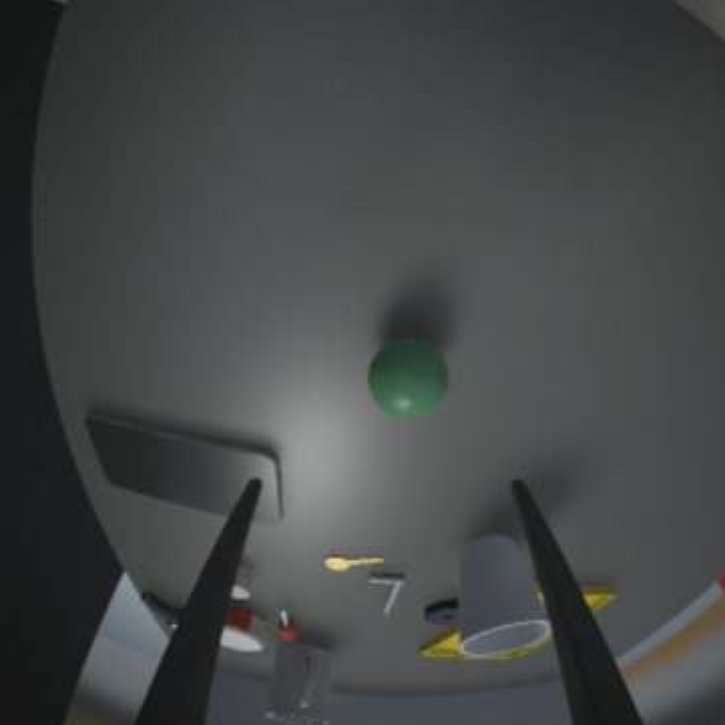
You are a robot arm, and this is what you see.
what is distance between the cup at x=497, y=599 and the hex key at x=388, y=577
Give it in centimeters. about 11.2 cm
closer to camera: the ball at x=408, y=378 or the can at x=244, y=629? the ball
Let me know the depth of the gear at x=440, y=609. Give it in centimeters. about 32.3 cm
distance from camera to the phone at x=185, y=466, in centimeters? about 24.2 cm
